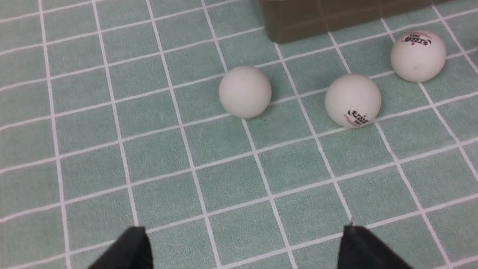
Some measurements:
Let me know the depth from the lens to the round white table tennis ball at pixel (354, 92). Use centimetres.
36.2
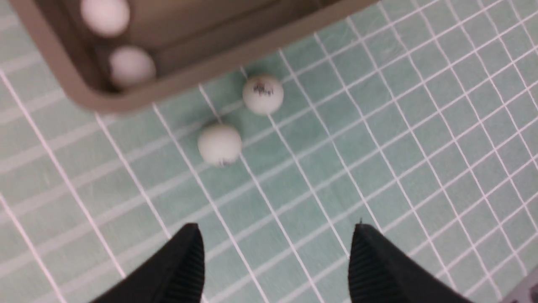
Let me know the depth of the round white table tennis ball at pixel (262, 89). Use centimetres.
35.5
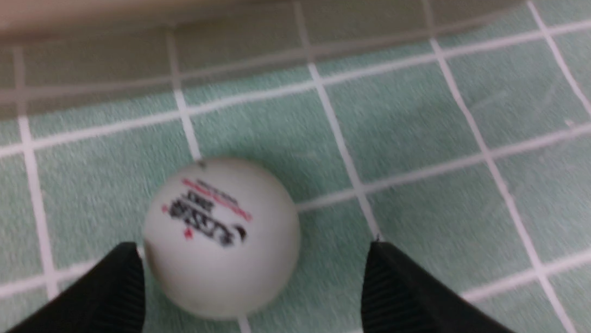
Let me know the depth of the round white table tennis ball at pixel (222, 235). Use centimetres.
10.8
